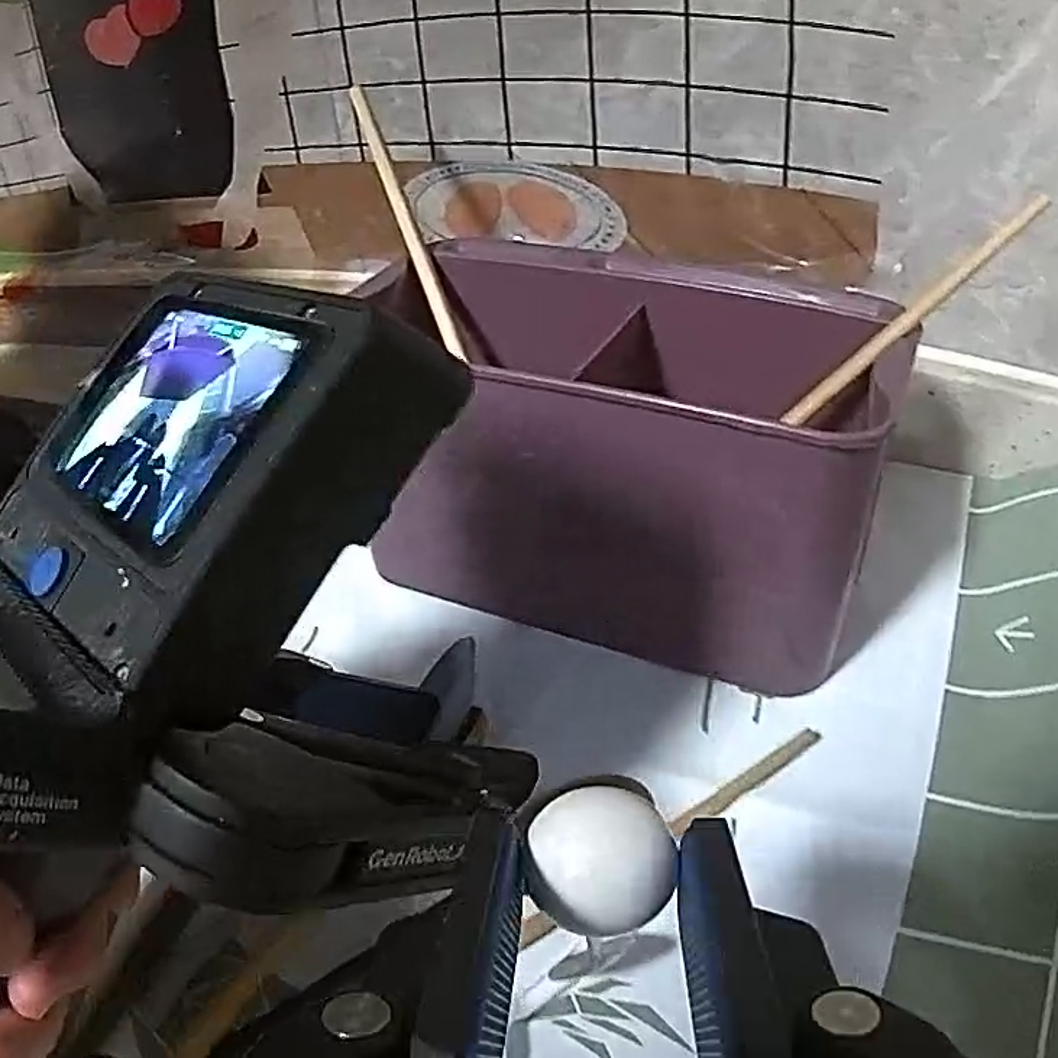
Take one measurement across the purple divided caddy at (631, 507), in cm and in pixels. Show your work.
Real size ≈ 13.2 cm
Endpoints: (603, 644), (681, 265)
Apparent size = √((681 − 603)² + (644 − 265)²) = 387 px
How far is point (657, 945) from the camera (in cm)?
23.2
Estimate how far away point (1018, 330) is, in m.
0.32
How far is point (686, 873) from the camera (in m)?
0.10
